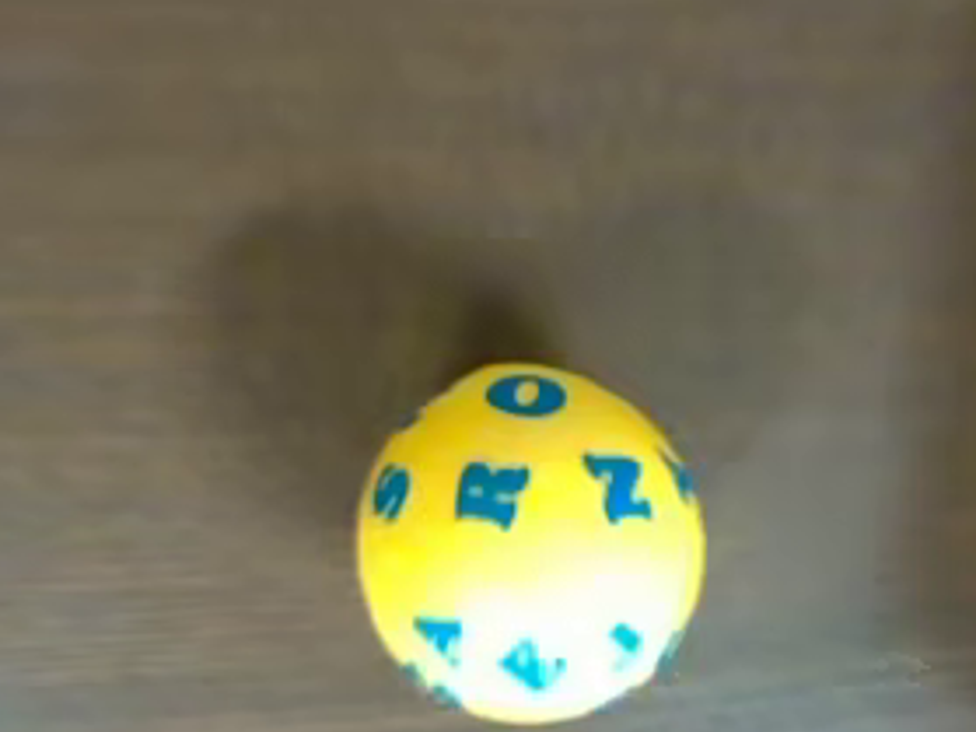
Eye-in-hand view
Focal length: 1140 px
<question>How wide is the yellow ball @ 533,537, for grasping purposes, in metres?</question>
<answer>Approximately 0.062 m.</answer>
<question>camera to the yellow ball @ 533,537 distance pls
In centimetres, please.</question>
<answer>Approximately 19.0 cm.</answer>
